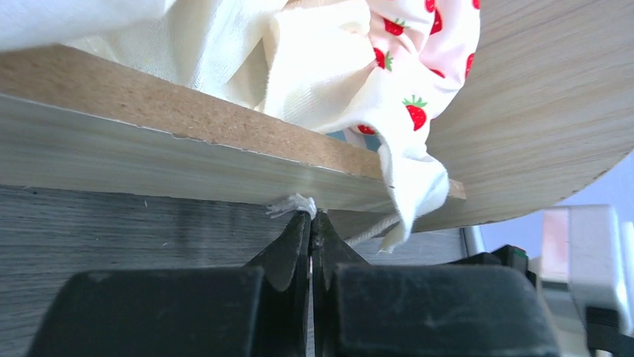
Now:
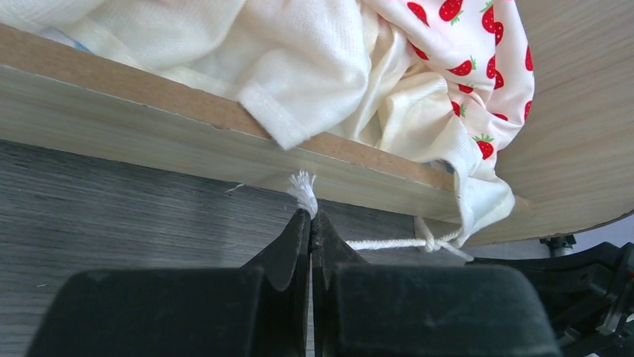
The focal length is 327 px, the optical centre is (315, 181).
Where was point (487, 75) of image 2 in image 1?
[426, 7]
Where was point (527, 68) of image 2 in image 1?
[474, 6]
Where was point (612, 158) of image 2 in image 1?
[550, 131]
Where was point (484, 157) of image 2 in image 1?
[416, 127]
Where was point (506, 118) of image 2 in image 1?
[443, 76]
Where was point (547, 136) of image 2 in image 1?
[480, 105]
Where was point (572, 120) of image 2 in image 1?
[507, 85]
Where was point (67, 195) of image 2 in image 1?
out of view
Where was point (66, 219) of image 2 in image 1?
out of view
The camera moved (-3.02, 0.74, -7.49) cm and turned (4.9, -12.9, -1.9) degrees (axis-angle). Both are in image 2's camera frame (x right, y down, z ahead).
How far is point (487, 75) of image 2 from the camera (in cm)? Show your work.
Match in image 1: (426, 7)
Lens distortion: small
Without the rotation = (426, 7) rotated by (-4.9, 12.9, 1.9) degrees = (515, 30)
Disparity in y = 30 - 75 = -45 px
Pixels from centre = 30 - 181 = -151 px
Depth = (focal length · move down - pixels from centre · move ahead) / disparity = (327 · 0.74 - (-151) · (-7.49)) / (-45) = (241.98 - 1130.99) / (-45) = -889.01 / (-45) = 19.8 cm
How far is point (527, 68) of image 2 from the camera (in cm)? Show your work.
Match in image 1: (474, 6)
Lens distortion: small
Without the rotation = (474, 6) rotated by (-4.9, 12.9, 1.9) degrees = (574, 25)
Disparity in x = 574 - 527 = 47 px
Pixels from centre = 574 - 315 = 259 px
Depth = (focal length · move right - pixels from centre · move ahead) / disparity = (327 · (-3.02) - 259 · (-7.49)) / 47 = (-987.54 - (-1939.91)) / 47 = 952.37 / 47 = 20.3 cm
